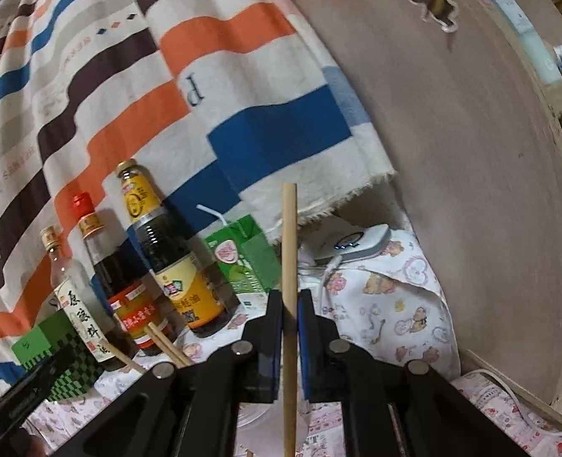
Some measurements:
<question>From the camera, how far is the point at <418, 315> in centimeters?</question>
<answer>By my estimate, the point at <418, 315> is 28.6 cm from the camera.</answer>
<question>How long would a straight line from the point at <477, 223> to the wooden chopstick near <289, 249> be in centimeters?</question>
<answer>A straight line from the point at <477, 223> to the wooden chopstick near <289, 249> would be 15.2 cm long.</answer>
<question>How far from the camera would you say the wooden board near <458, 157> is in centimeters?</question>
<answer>The wooden board near <458, 157> has a depth from the camera of 14.5 cm.</answer>
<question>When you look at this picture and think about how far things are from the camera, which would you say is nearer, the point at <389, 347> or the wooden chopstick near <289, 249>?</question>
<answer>Of the point at <389, 347> and the wooden chopstick near <289, 249>, the lower depth value goes to the wooden chopstick near <289, 249>.</answer>
